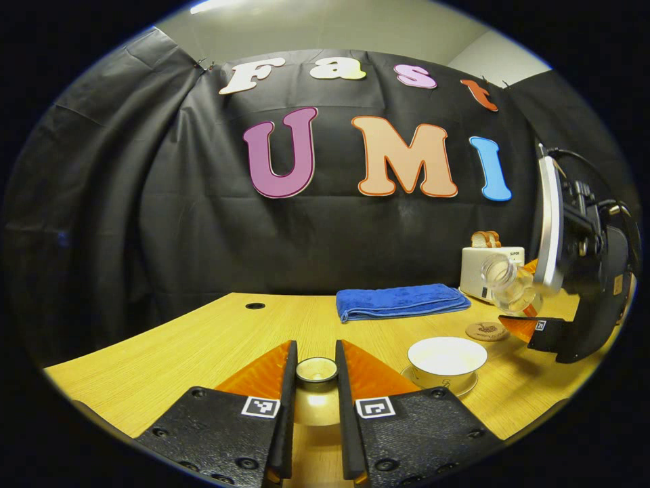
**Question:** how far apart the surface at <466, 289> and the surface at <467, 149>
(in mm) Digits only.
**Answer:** 552

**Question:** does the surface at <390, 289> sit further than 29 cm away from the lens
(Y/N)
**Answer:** Y

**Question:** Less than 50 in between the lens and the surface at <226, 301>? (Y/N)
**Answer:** Y

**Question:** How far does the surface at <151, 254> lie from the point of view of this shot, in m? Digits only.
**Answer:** 0.463

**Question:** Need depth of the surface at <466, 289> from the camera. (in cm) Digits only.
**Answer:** 55.2

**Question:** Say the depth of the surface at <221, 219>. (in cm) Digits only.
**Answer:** 63.6

